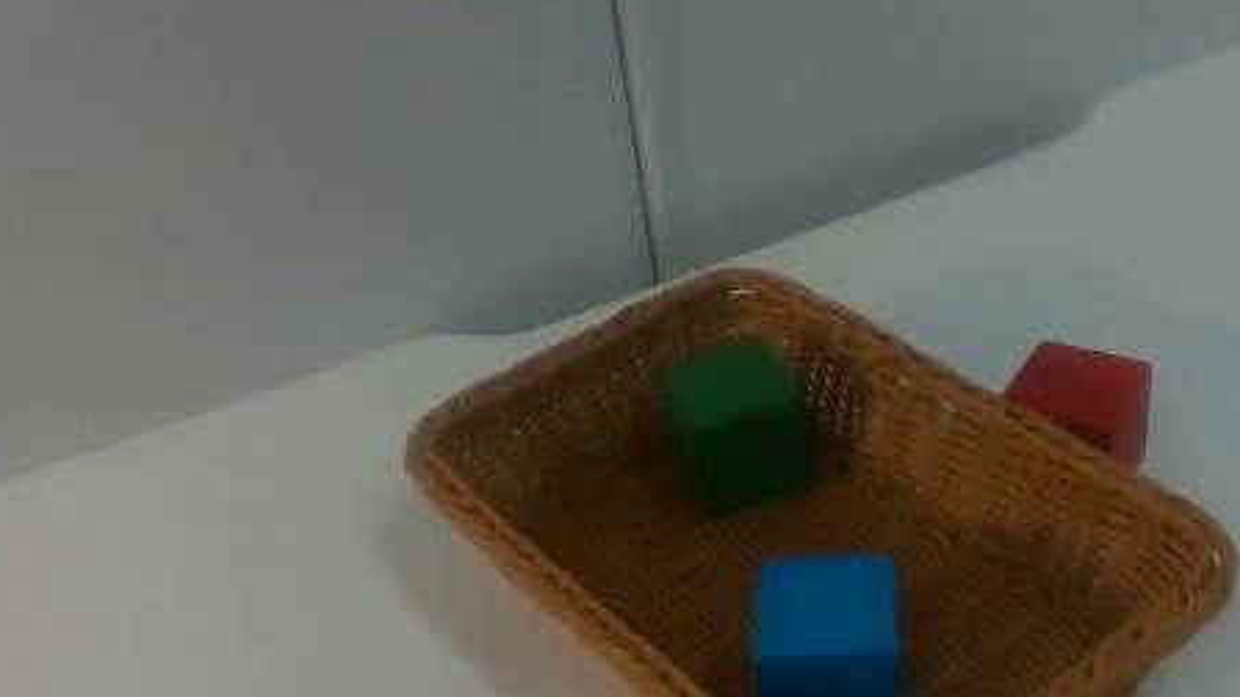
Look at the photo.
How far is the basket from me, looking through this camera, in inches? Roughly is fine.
25 inches.
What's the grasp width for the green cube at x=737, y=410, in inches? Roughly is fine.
2 inches.
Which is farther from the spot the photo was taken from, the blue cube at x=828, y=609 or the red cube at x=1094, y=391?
The red cube.
